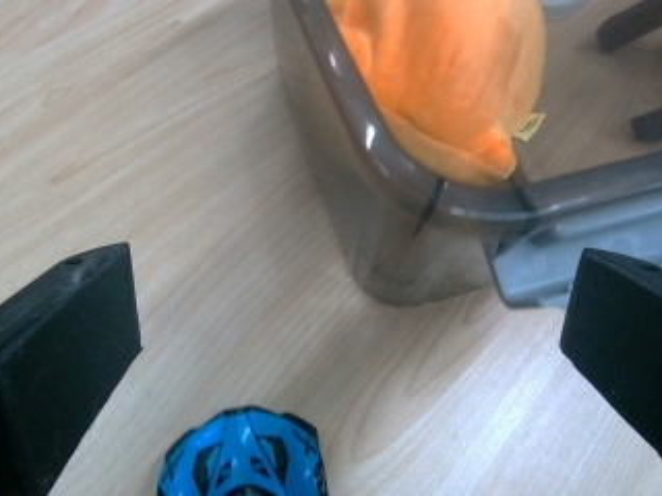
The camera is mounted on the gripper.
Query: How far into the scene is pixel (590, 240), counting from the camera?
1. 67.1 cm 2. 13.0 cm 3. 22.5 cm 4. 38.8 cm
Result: 2
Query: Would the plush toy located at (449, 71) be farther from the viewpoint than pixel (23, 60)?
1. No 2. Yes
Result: 1
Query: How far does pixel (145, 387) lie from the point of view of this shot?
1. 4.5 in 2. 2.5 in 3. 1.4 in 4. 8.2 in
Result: 4
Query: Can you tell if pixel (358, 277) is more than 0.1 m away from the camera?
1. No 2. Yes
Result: 2
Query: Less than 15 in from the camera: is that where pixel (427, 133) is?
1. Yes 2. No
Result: 1
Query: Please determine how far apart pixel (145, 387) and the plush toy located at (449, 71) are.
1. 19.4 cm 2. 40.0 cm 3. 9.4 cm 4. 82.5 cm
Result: 1
